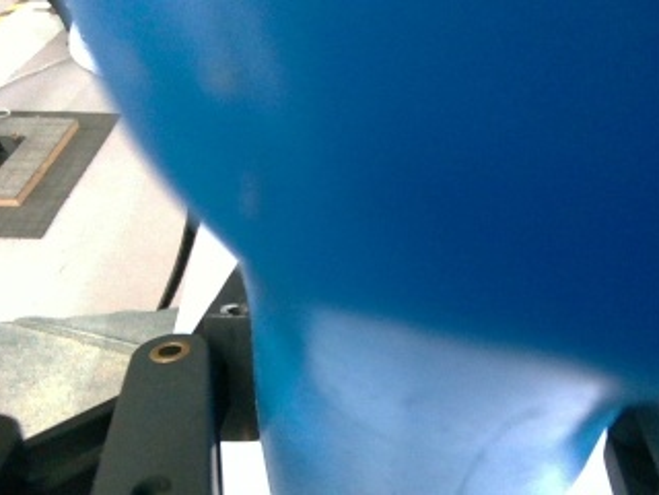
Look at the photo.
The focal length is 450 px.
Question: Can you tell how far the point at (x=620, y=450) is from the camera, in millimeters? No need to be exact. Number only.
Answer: 66

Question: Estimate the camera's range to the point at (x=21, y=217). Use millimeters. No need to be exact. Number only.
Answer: 1204

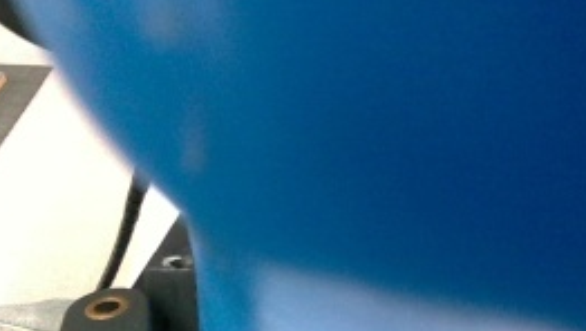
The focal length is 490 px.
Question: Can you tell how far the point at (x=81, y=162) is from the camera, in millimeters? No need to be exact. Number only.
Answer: 1245

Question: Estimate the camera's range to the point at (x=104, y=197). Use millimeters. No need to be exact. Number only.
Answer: 1156

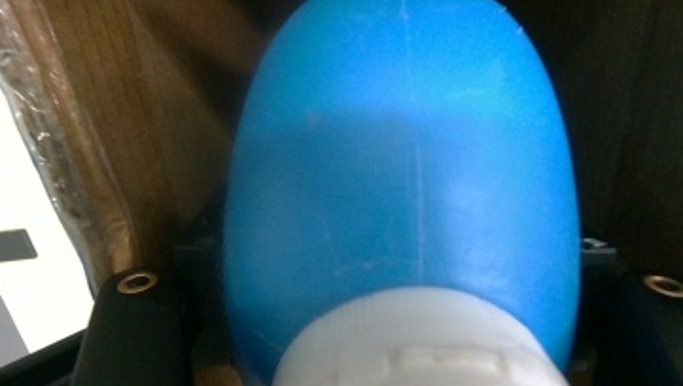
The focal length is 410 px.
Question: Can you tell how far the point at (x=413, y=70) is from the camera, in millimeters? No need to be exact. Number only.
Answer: 69

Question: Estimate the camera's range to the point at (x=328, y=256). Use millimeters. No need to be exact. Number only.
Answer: 66

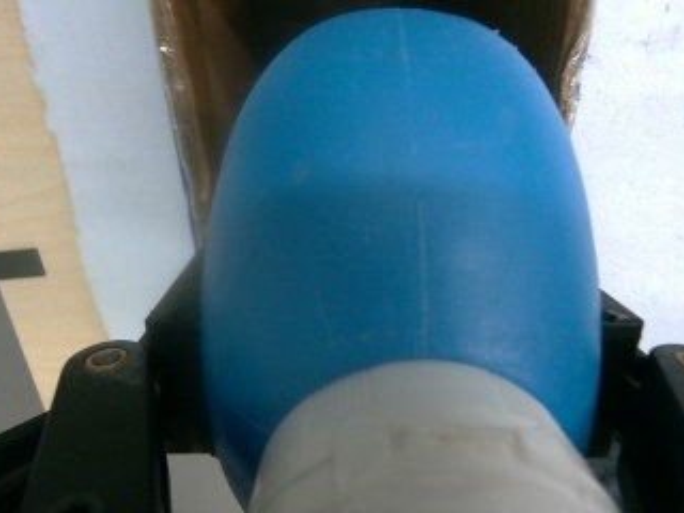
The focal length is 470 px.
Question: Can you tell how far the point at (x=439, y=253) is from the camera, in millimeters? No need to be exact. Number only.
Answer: 66

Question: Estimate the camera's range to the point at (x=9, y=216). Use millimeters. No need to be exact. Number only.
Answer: 309

